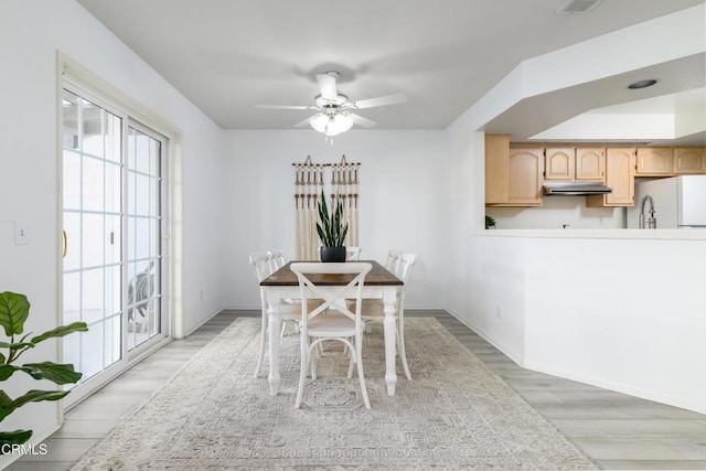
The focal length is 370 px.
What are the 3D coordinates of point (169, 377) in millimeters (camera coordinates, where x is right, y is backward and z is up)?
(-1366, -2742, -1058)

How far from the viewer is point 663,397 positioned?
91.6 inches

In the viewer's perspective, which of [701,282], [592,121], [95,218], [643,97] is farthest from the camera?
[592,121]

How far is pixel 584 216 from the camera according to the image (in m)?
5.12

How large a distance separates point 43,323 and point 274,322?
122 cm

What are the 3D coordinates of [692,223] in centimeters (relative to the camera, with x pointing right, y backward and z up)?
(405, -440, 14)

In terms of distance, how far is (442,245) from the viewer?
5.11 metres

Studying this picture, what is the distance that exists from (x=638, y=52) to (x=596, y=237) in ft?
4.31

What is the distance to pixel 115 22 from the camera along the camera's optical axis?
2.45 meters

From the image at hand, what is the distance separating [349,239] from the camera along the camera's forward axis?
5074 mm

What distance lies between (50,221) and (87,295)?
718 millimetres

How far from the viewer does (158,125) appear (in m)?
3.40

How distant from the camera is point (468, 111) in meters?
4.29

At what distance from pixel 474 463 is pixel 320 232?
1.98 metres

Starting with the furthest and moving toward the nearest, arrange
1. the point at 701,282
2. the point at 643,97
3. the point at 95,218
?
the point at 643,97
the point at 95,218
the point at 701,282

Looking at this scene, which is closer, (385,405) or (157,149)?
(385,405)

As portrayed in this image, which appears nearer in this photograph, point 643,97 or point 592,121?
point 643,97

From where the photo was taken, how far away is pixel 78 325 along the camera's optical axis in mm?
1354

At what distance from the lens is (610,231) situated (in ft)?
8.23

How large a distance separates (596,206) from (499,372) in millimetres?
3406

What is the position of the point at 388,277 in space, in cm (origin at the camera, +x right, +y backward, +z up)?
(25, -260, -30)

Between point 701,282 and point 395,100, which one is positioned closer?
point 701,282

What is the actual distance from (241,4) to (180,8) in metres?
0.39
